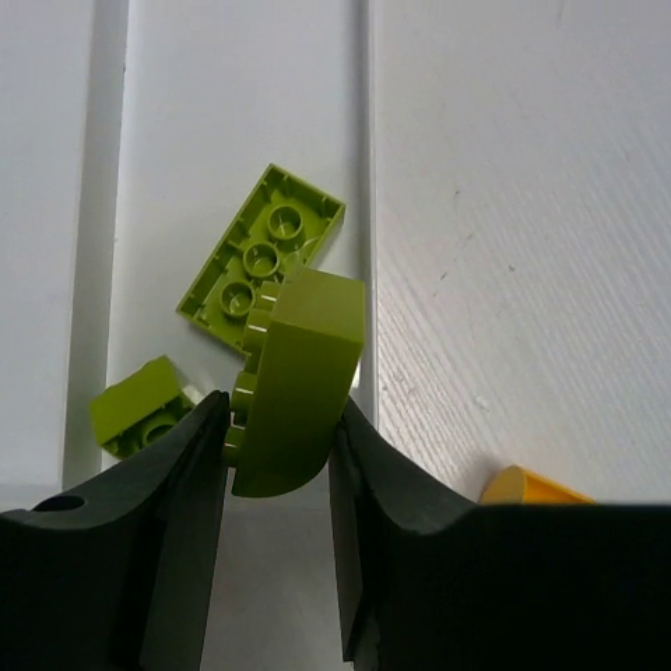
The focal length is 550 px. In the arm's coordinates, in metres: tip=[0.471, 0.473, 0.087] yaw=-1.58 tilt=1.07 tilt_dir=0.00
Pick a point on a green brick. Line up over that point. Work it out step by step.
Green brick: pixel (302, 366)
Spot straight below the gripper: (279, 404)
Offset right in the image: about 0.007 m
Offset up in the image: about 0.004 m
Image right, in the arm's axes = (cos(yaw), sin(yaw)) = (cos(-1.58), sin(-1.58)) = (-0.009, -1.000)
Image up, in the arm's axes = (-sin(yaw), cos(yaw)) = (1.000, -0.009)
Move = offset right * image right + offset up * image up = 0.007 * (-0.009, -1.000) + 0.004 * (1.000, -0.009) = (0.004, -0.007) m
Target = tip + move = (0.471, 0.473) + (0.004, -0.007) = (0.475, 0.466) m
Length of the move = sqrt(0.004^2 + (-0.007)^2) = 0.008 m
Already lined up (within 0.02 m)? 0.008 < 0.02, so yes
